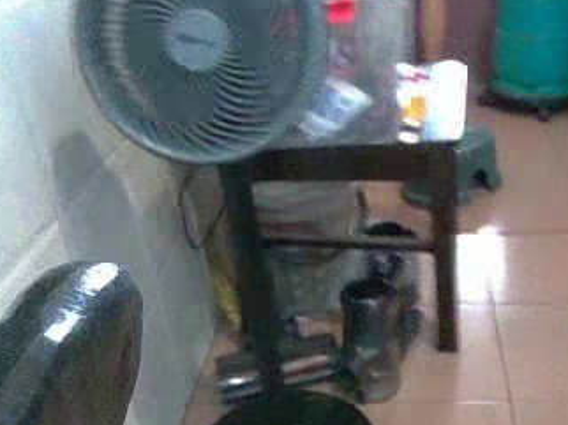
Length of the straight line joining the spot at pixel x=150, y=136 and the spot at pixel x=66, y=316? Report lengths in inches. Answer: 25.9 inches
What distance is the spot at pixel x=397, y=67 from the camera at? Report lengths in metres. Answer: 1.017 metres
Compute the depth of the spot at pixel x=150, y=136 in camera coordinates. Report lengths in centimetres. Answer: 72.5 centimetres
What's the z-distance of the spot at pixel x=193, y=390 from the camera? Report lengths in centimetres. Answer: 122.8 centimetres
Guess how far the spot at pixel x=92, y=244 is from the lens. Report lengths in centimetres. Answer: 90.7 centimetres
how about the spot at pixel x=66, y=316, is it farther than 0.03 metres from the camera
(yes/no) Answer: yes
